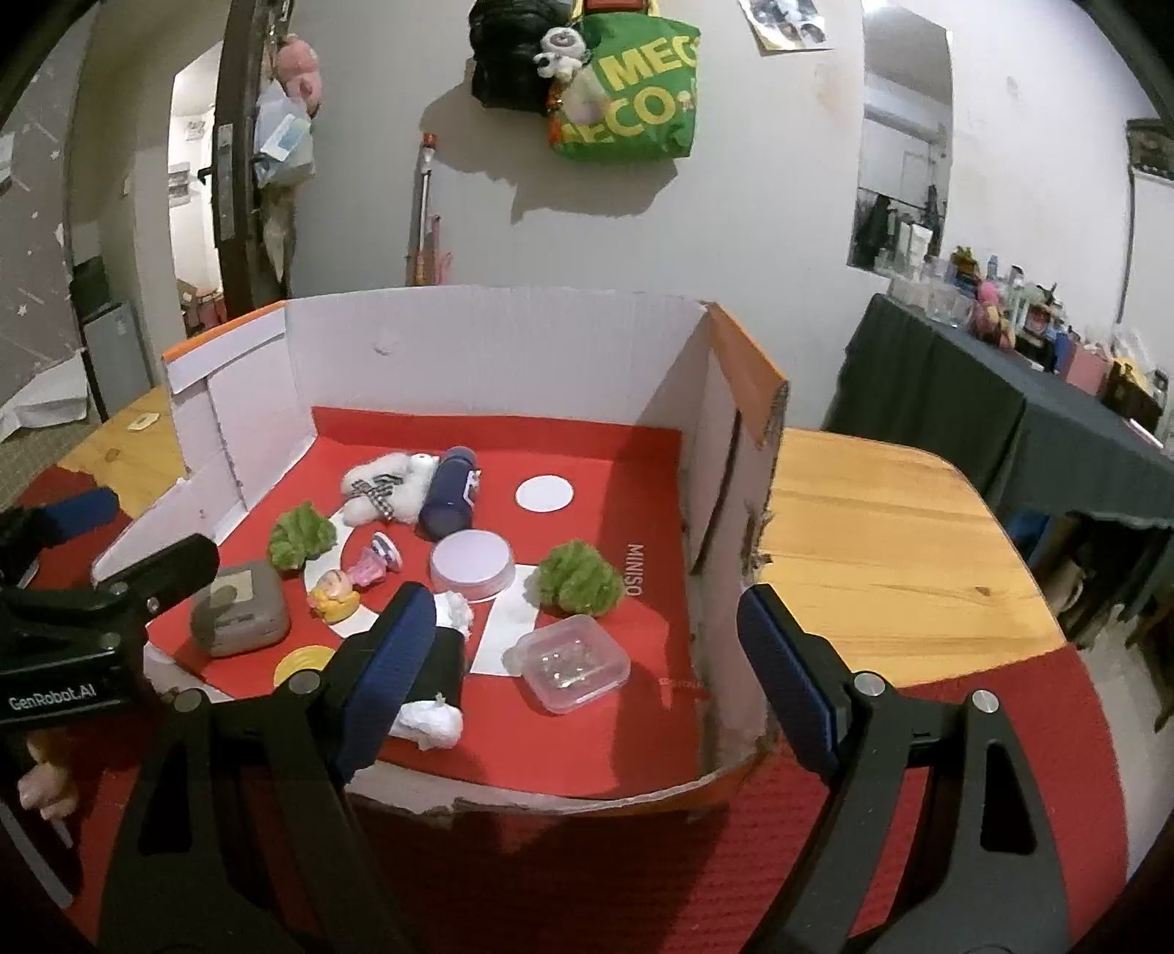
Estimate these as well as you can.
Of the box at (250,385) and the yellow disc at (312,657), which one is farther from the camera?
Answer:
The box, it's more distant.
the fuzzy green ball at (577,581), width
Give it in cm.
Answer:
Around 3 centimeters across.
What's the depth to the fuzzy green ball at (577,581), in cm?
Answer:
Roughly 16 centimeters from the viewpoint.
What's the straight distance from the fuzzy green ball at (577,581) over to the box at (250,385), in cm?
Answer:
~22 centimeters
